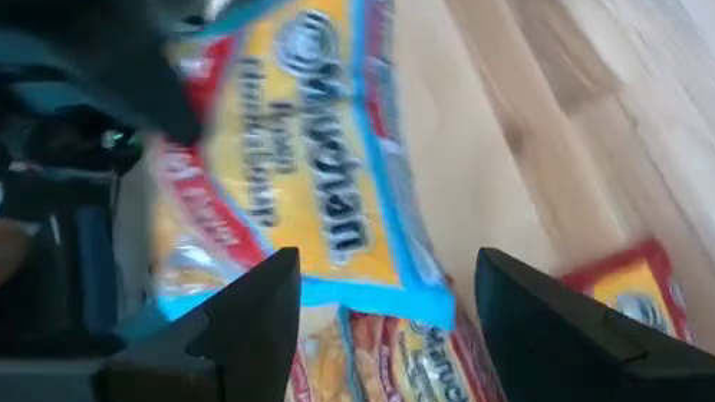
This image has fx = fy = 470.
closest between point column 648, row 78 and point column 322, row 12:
point column 322, row 12
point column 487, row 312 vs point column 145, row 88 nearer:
point column 487, row 312
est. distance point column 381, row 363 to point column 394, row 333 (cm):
2.7
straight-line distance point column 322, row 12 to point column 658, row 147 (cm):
23.6
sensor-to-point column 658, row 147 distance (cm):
28.3
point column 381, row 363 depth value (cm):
35.1
